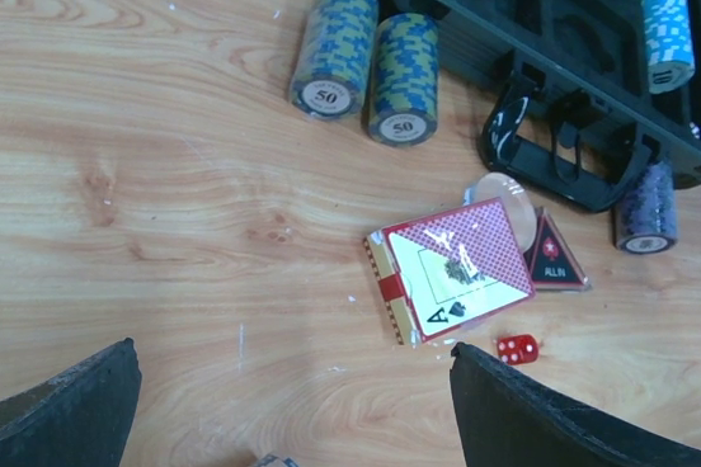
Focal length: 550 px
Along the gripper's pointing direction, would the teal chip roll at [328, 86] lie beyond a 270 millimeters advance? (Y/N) N
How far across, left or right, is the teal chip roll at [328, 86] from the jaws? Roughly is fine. Estimate: 16 millimeters right.
